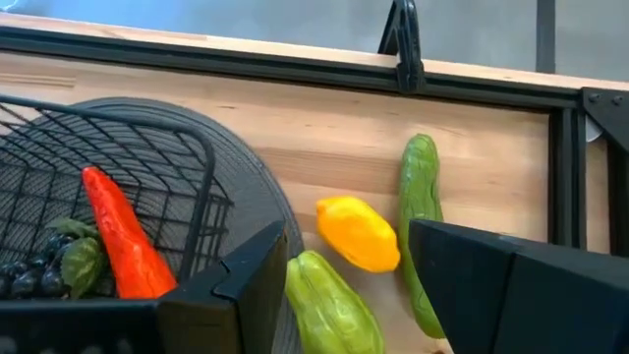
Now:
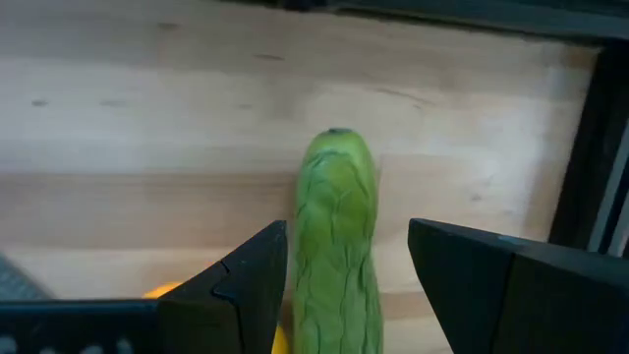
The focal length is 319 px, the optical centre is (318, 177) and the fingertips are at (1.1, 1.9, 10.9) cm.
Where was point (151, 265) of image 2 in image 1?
[328, 194]
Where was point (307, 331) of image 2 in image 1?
[407, 212]
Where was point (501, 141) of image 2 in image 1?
[502, 155]
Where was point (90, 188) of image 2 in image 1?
[313, 157]
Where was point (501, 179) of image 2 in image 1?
[506, 175]
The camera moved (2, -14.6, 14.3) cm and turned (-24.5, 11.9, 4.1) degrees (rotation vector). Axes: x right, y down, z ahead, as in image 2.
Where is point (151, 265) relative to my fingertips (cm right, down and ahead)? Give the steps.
Match in image 1: (328, 194)
Lens distortion: small
Without the rotation = (328, 194) rotated by (24.5, -11.9, -4.1) degrees = (254, 52)
Shift in y = 52 - 265 = -213 px
Pixels from centre = 52 - 177 = -125 px
Depth = (focal length * move down - pixels from centre * move ahead) / shift = (319 * (-14.6) - (-125) * 14.3) / (-213) = (-4657.4 - (-1787.5)) / (-213) = -2869.9 / (-213) = 13.5 cm
Right of the camera = (x - centre x) * depth / focal length = (151 - 318) * 13.5 / 319 = -7.1 cm
Down from the camera = (y - centre y) * depth / focal length = (265 - 177) * 13.5 / 319 = 3.7 cm
From the fingertips = (right, down, depth) - fingertips = (-7.1, 3.7, 13.5) - (1.1, 1.9, 10.9) = (-8.2, 1.8, 2.6) cm
If I closed now, would that point be between the fingertips? no
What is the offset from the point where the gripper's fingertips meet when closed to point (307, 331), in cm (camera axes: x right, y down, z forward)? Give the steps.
Match in image 1: (407, 212)
Lens distortion: small
Without the rotation = (407, 212) rotated by (24.5, -11.9, -4.1) degrees = (338, 68)
Shift in y = 68 - 331 = -263 px
Pixels from centre = 68 - 177 = -109 px
Depth = (focal length * move down - pixels from centre * move ahead) / shift = (319 * (-14.6) - (-109) * 14.3) / (-263) = (-4657.4 - (-1558.7)) / (-263) = -3098.7 / (-263) = 11.8 cm
Right of the camera = (x - centre x) * depth / focal length = (307 - 318) * 11.8 / 319 = -0.4 cm
Down from the camera = (y - centre y) * depth / focal length = (331 - 177) * 11.8 / 319 = 5.7 cm
From the fingertips = (right, down, depth) - fingertips = (-0.4, 5.7, 11.8) - (1.1, 1.9, 10.9) = (-1.5, 3.8, 0.9) cm
If I closed now, would that point be between the fingertips? no
